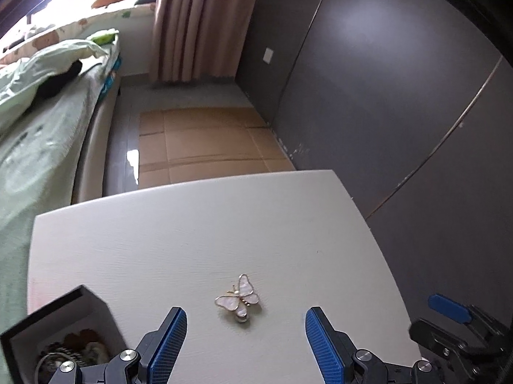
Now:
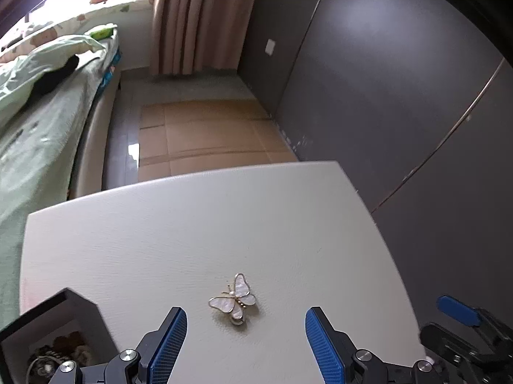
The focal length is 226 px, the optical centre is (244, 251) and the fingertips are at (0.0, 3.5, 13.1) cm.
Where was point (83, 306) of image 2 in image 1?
[96, 304]
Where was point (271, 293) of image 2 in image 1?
[273, 293]
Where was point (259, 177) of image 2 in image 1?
[258, 184]
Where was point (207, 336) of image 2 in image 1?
[213, 333]
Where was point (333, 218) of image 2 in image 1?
[330, 224]
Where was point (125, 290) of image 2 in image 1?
[134, 290]
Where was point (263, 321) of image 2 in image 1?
[266, 318]
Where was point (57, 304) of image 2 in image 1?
[70, 302]
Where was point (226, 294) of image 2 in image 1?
[231, 293]
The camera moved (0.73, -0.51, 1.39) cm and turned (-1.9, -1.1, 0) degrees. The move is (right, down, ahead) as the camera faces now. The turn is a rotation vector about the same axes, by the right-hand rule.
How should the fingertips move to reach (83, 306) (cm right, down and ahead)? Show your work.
Same point in image 1: (96, 304)
Lens distortion: too large to triangulate
Depth by eye ≈ 12.8 cm
Right of the camera ≈ -11.6 cm
Down from the camera ≈ 3.9 cm
From the fingertips = (right, down, depth) - fingertips = (-11.6, 3.9, 12.8) - (0.0, 3.5, 13.1) = (-11.6, 0.4, -0.3) cm
Between the fingers? no
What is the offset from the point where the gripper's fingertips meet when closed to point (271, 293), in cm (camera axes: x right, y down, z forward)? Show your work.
Same point in image 1: (273, 293)
Lens distortion: small
Without the rotation = (273, 293) rotated by (1.9, 1.1, 0) degrees = (277, 285)
Disparity in y = 285 - 293 = -8 px, too small to triangulate
Depth by eye ≈ 20.4 cm
Right of the camera = (x - centre x) · depth / focal length = (271 - 244) · 20.4 / 226 = 2.4 cm
Down from the camera = (y - centre y) · depth / focal length = (293 - 251) · 20.4 / 226 = 3.8 cm
From the fingertips = (right, down, depth) - fingertips = (2.4, 3.8, 20.4) - (0.0, 3.5, 13.1) = (2.4, 0.3, 7.3) cm
Between the fingers? no
